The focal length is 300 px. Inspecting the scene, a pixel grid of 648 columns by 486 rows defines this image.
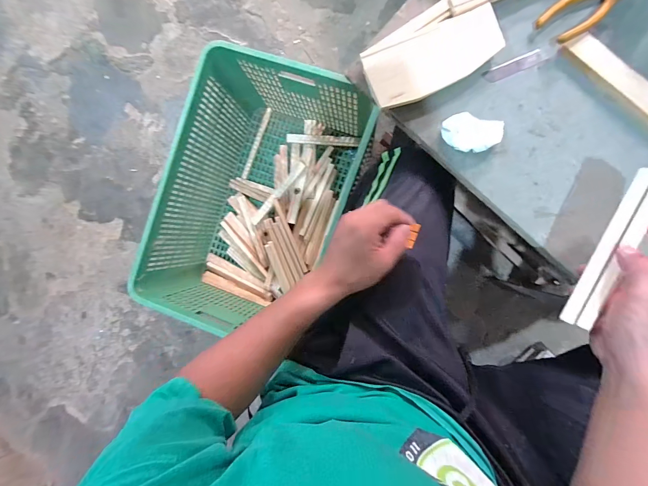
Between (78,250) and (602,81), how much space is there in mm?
1393

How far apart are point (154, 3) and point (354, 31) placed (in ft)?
2.189

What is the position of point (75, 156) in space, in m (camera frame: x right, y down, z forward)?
(-0.820, -0.286, 0.983)

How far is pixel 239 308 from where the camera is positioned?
820 millimetres

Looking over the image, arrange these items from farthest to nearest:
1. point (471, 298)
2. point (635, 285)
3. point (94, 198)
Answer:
1. point (94, 198)
2. point (471, 298)
3. point (635, 285)

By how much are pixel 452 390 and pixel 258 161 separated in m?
0.794

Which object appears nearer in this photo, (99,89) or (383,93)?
(383,93)

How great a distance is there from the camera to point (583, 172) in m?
0.411

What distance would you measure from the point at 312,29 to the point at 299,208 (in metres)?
0.579

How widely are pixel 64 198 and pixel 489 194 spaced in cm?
124.3

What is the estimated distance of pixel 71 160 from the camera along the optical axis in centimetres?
97.7

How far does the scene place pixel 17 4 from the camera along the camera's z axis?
3.319ft

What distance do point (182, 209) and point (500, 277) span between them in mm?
847

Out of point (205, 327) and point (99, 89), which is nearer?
point (205, 327)

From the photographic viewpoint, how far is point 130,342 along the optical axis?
1.050m

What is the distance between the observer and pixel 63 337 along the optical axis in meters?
1.079

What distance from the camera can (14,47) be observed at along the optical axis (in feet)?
3.424

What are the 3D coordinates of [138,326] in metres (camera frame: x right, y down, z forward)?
(-0.613, 0.275, 0.984)

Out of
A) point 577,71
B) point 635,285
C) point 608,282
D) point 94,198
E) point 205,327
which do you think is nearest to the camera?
point 635,285

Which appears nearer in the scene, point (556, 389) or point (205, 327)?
point (556, 389)

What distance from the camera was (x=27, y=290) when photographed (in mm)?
1043

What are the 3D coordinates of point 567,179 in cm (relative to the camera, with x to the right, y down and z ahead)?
(33.9, -8.8, 41.5)

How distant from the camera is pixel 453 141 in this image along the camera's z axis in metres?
0.414
